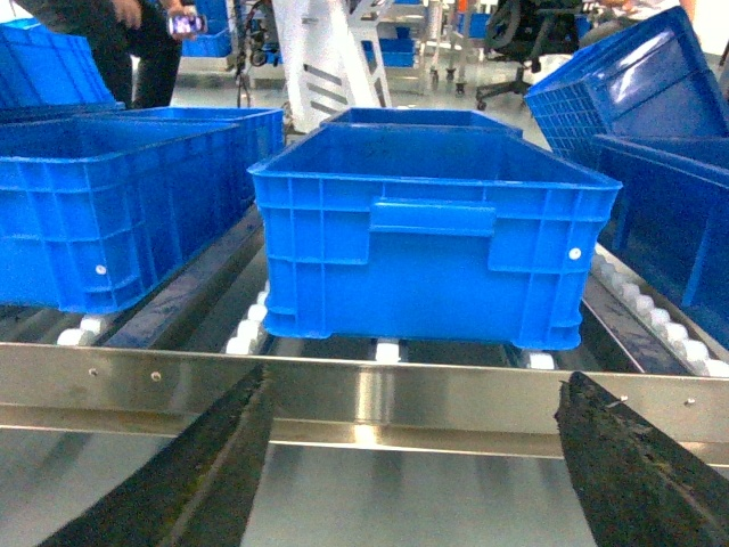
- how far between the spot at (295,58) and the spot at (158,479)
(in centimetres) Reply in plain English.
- About 197.6 cm.
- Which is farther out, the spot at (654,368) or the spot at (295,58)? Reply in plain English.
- The spot at (295,58) is further away.
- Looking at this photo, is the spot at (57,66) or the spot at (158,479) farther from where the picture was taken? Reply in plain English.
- The spot at (57,66) lies farther out.
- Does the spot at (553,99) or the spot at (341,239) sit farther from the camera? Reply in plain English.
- The farther one is the spot at (553,99).
